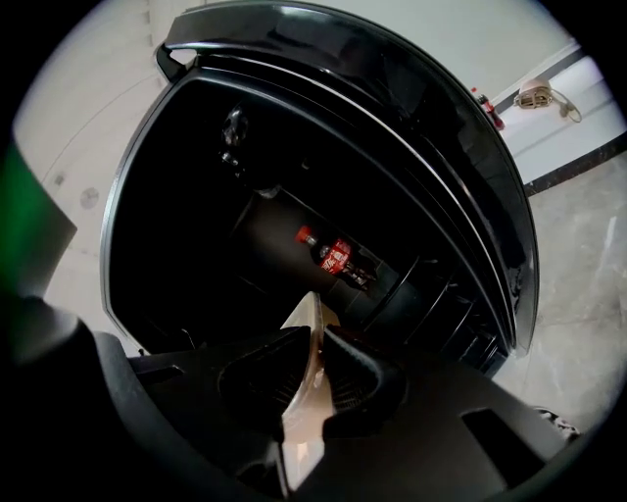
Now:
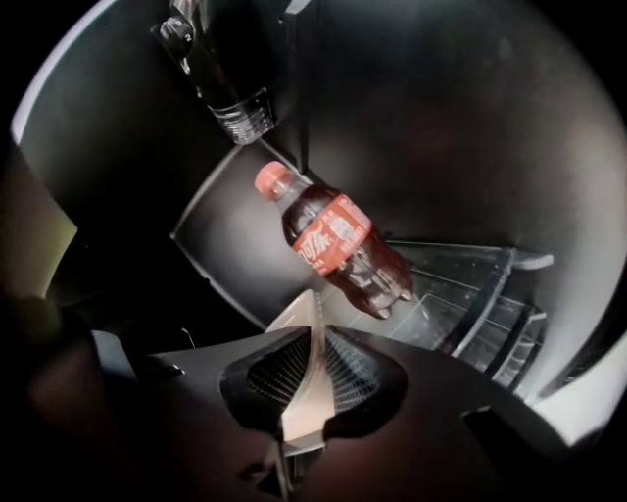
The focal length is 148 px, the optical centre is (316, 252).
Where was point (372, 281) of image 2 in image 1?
[355, 274]
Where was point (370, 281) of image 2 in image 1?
[354, 274]
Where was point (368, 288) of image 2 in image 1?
[354, 278]
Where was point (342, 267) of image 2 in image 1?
[341, 270]
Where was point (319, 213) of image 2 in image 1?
[329, 251]
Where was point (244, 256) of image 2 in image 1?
[275, 266]
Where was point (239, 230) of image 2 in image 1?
[269, 250]
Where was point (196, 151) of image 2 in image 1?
[227, 201]
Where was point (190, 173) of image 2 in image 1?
[224, 215]
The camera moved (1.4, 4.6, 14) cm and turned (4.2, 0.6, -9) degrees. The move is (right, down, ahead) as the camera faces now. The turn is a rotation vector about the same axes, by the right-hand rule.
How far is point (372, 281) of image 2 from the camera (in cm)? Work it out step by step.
Same point in image 1: (355, 274)
Lens distortion: small
Without the rotation = (355, 274) rotated by (-4.2, -0.6, 9) degrees = (349, 291)
Shift in x = 349 - 372 = -23 px
Pixels from centre = 349 - 316 = 33 px
Depth = (focal length * move right - pixels from centre * move ahead) / shift = (148 * 1.4 - 33 * 14) / (-23) = (207.2 - 462) / (-23) = -254.8 / (-23) = 11.1 cm
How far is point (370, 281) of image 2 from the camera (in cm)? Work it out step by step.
Same point in image 1: (354, 274)
Lens distortion: small
Without the rotation = (354, 274) rotated by (-4.2, -0.6, 9) degrees = (348, 291)
Shift in x = 348 - 370 = -22 px
Pixels from centre = 348 - 316 = 32 px
Depth = (focal length * move right - pixels from centre * move ahead) / shift = (148 * 1.4 - 32 * 14) / (-22) = (207.2 - 448) / (-22) = -240.8 / (-22) = 10.9 cm
